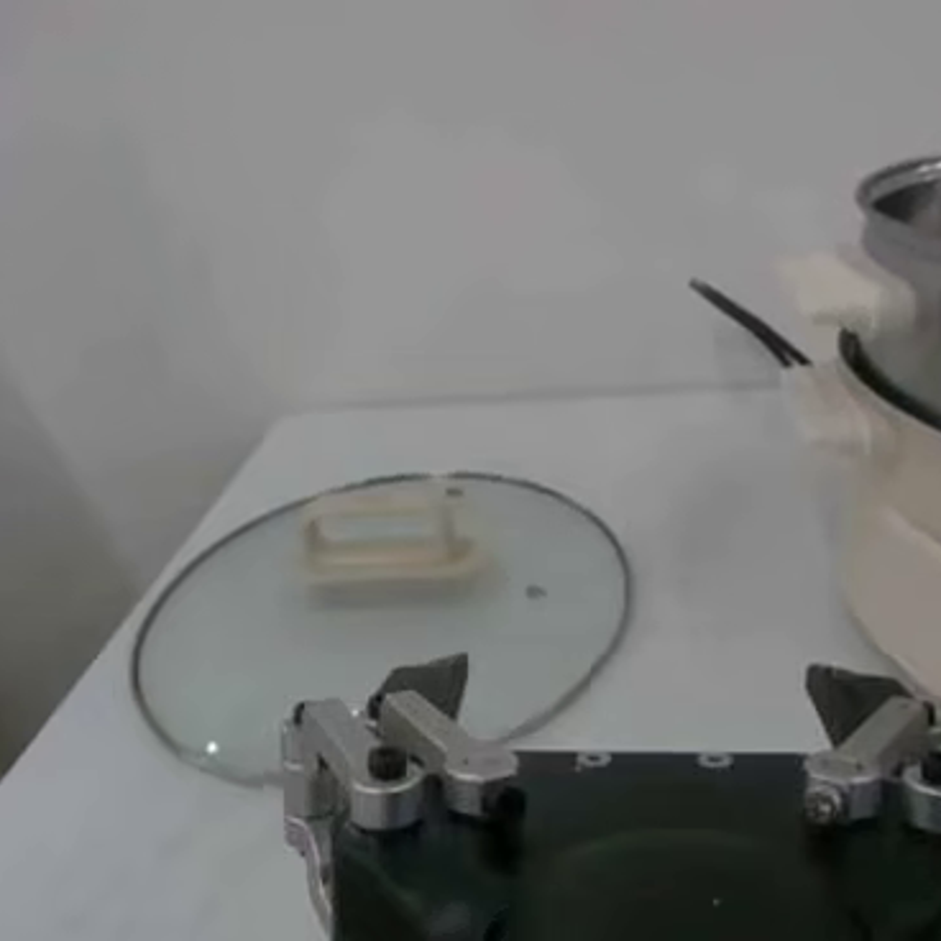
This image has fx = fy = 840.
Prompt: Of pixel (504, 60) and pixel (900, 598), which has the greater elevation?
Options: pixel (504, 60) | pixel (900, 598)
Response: pixel (504, 60)

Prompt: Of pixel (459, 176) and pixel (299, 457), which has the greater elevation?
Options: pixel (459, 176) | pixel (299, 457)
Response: pixel (459, 176)

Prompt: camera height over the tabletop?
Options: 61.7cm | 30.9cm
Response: 30.9cm

